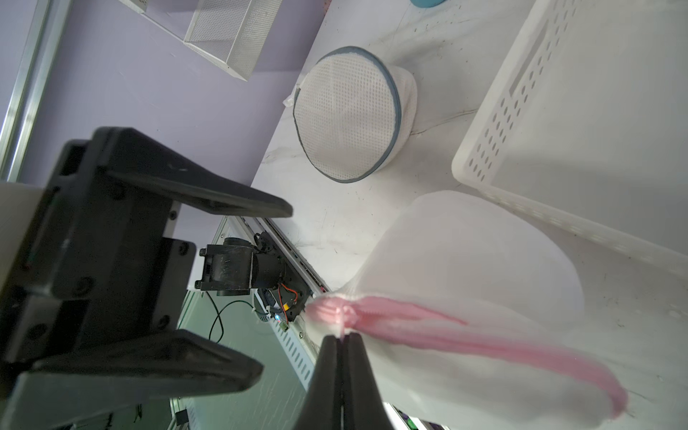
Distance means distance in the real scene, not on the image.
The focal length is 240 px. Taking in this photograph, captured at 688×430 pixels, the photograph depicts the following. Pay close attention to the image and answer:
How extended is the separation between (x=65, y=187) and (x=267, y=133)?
24.22 inches

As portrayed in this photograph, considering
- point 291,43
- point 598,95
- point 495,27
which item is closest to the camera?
point 598,95

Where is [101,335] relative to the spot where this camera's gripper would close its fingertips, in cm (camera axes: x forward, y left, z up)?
(1.8, 11.3, -0.5)

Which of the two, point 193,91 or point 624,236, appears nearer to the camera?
point 624,236

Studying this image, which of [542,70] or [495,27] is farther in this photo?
[495,27]

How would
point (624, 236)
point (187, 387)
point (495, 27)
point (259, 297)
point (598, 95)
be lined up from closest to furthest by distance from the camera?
point (187, 387) < point (624, 236) < point (598, 95) < point (495, 27) < point (259, 297)

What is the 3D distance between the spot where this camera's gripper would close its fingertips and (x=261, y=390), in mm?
490

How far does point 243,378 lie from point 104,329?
0.248 feet

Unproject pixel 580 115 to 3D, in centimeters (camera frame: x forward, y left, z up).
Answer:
(24.5, -24.6, 8.9)

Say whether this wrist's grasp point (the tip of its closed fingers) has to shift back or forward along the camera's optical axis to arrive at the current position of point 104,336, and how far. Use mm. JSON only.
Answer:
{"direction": "forward", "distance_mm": 20}

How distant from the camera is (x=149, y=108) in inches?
19.89

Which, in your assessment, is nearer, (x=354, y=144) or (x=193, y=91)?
(x=354, y=144)

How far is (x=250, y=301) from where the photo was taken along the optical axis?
0.552 meters

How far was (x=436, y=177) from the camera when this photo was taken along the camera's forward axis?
0.333 m

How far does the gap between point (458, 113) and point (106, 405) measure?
39.4cm

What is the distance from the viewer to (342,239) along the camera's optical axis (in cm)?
41.9

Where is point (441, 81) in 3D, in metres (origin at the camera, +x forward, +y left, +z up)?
(0.356, -0.150, 0.177)

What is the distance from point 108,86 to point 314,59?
418 millimetres

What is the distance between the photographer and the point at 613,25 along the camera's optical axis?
0.241 m

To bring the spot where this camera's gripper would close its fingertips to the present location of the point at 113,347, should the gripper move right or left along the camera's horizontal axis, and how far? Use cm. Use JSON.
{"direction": "left", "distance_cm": 10.3}

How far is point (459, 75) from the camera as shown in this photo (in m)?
0.340

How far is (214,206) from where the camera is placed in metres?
0.143

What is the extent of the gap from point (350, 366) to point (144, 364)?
3.27 inches

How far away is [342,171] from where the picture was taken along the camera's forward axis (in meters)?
0.350

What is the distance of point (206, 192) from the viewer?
0.356ft

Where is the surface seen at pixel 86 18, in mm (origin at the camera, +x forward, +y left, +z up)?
(402, 425, 298)

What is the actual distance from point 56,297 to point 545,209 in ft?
0.944
